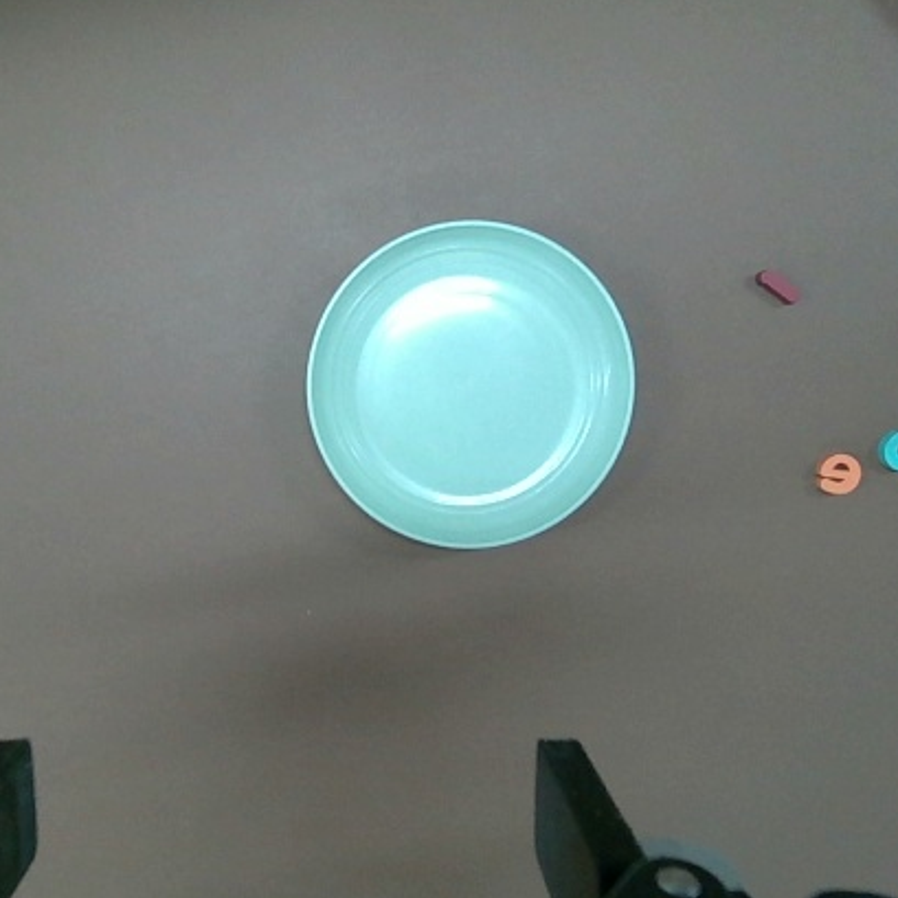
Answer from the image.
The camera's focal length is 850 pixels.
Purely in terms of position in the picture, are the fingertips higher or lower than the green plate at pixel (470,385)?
lower
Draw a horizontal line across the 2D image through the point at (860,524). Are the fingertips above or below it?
below
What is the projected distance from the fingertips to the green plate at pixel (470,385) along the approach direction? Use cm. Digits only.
37.3
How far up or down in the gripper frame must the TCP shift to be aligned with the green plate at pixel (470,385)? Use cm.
up by 6.1
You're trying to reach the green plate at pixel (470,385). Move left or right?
right
